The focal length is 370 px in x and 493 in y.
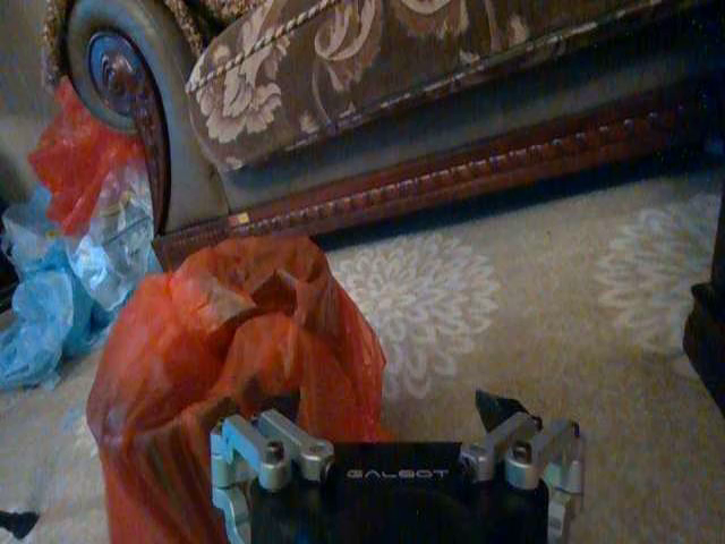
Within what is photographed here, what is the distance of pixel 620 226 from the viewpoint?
27.66 inches

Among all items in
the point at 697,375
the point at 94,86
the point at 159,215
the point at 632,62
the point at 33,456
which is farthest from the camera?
the point at 159,215

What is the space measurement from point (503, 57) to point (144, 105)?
796 mm

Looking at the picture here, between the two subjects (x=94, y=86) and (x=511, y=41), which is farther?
(x=94, y=86)

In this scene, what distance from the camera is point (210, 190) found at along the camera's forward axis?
92.9cm

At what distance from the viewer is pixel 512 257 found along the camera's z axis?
2.440ft

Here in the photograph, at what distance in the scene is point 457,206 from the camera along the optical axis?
964 mm

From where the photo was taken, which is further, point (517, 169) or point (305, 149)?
point (305, 149)

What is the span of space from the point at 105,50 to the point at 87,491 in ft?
2.32

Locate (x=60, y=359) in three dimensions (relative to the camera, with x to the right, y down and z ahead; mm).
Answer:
(-841, 167, 1004)

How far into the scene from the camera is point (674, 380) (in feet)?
1.50

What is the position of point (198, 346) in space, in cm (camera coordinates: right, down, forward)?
(-13.5, 4.1, 29.6)

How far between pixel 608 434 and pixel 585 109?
485mm

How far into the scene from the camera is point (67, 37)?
0.83m

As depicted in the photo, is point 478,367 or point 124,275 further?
point 124,275

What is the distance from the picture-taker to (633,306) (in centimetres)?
55.8

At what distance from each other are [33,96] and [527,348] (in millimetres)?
2525

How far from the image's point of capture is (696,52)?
634 millimetres

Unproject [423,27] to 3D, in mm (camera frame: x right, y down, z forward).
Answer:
(96, -321, 625)

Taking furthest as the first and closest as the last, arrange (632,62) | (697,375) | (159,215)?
(159,215), (632,62), (697,375)

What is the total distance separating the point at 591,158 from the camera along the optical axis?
71.7 cm

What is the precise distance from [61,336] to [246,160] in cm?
65.1

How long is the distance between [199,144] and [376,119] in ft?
1.31
